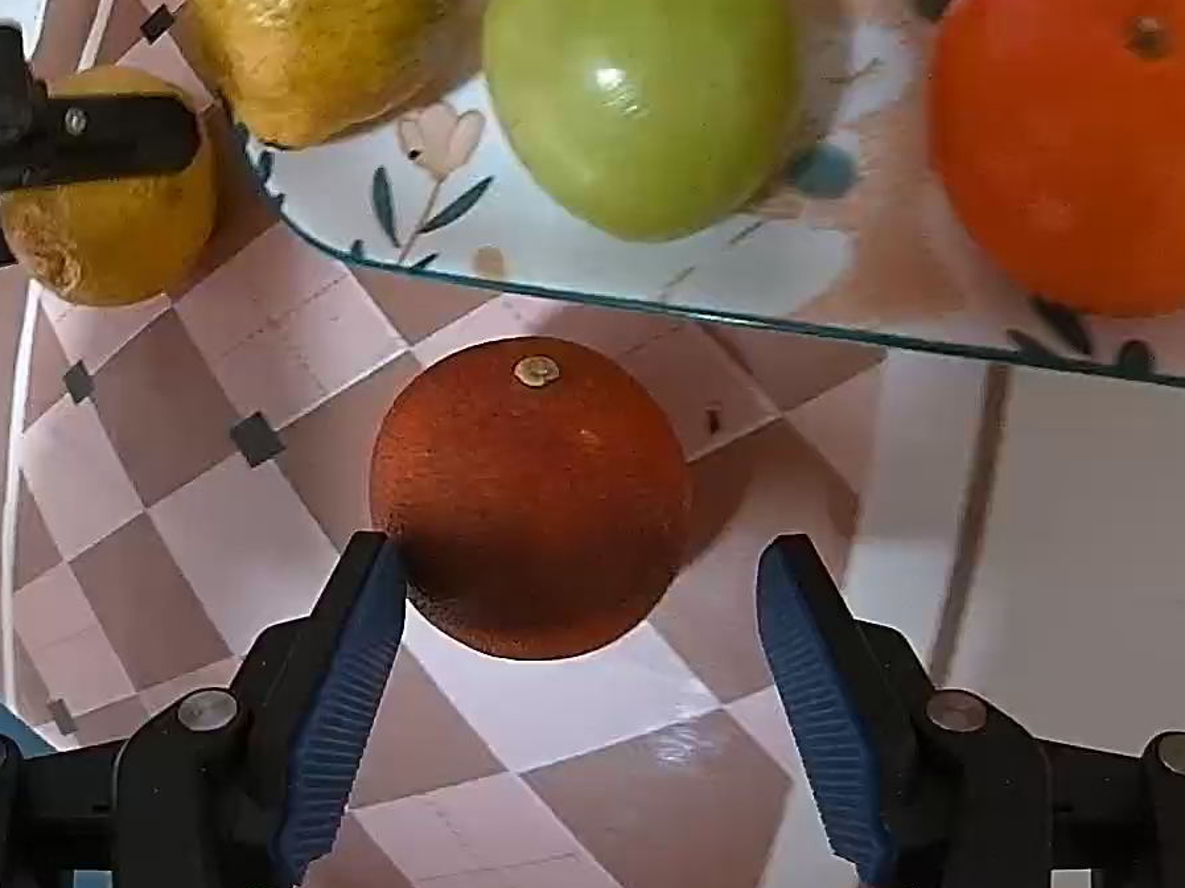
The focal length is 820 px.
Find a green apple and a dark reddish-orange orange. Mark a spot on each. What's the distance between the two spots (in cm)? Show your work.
Green apple: pixel (638, 38), depth ≈ 11.1 cm
Dark reddish-orange orange: pixel (529, 473), depth ≈ 10.1 cm
Difference in the image plane ≈ 6.1 cm
Depth difference = 11.1 - 10.1 = 1.0 cm
Total distance = sqrt(difference in the image plane^2 + depth difference^2) = sqrt(6.1^2 + 1.0^2) = 6.2 cm
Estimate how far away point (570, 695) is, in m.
0.161
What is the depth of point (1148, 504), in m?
0.125
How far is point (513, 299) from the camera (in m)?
0.173
